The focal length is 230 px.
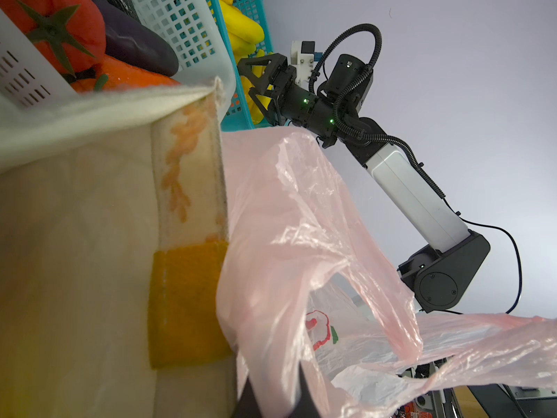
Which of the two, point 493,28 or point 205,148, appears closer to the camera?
point 205,148

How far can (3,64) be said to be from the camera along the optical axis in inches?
5.33

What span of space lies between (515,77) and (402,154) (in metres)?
0.39

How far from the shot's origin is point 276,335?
0.07m

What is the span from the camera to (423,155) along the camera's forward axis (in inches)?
23.63

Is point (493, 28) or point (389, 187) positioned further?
point (493, 28)

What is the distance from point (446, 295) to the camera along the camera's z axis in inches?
13.58

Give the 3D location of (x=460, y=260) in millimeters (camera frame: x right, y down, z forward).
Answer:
(258, 68, 334)

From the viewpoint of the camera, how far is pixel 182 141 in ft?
0.30

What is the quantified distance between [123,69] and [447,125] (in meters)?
0.66

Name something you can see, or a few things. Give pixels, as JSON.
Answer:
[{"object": "pink plastic bag", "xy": [293, 223]}, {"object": "cream canvas tote", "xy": [58, 235]}]

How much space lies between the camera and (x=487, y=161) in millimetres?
562

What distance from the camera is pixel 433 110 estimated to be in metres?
0.57

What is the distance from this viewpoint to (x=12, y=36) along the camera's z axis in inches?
5.03

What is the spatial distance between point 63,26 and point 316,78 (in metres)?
0.34

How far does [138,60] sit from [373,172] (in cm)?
35.0

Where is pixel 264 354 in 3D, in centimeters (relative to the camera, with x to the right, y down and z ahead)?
(-0.4, 4.1, 7.2)

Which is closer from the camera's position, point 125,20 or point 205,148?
point 205,148
